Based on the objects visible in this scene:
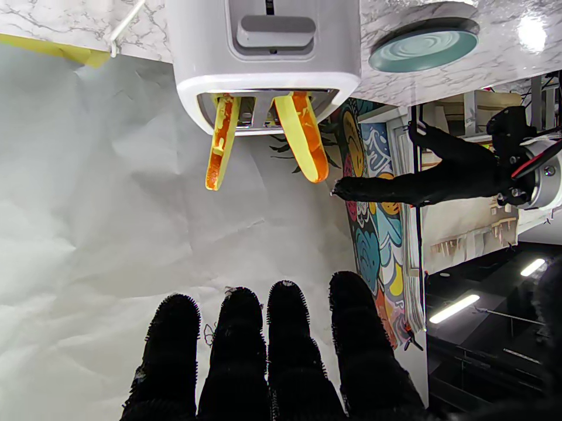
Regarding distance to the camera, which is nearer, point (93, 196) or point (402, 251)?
point (93, 196)

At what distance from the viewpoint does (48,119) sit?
0.710 metres

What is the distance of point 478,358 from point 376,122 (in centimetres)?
334.4

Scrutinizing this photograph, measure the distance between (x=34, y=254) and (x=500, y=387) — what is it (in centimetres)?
412.2

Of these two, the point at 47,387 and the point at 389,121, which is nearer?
the point at 47,387

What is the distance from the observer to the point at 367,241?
1261mm

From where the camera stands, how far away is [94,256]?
2.575ft

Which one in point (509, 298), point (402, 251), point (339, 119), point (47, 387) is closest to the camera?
point (47, 387)

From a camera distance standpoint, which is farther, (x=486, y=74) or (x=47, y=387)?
(x=486, y=74)

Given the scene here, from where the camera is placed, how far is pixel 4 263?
661 mm

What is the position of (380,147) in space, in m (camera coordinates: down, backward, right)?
(-0.274, -1.358, 0.433)

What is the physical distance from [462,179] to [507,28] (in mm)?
369

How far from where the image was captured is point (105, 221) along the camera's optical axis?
2.641 ft

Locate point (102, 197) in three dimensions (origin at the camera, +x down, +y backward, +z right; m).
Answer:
(-0.030, -0.806, -0.432)

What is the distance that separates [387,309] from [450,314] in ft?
12.326

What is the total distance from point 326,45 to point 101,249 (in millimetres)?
775

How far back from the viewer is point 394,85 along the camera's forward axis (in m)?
0.809

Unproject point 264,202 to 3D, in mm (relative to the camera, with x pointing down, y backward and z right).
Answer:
(-26, -1000, -49)

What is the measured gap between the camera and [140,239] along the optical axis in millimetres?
834

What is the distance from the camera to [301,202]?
1.074 metres

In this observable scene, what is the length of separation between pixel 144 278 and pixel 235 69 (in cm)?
73.6

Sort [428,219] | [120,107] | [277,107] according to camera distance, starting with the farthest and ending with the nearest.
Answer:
[428,219], [120,107], [277,107]

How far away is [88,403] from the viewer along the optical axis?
2.343 ft
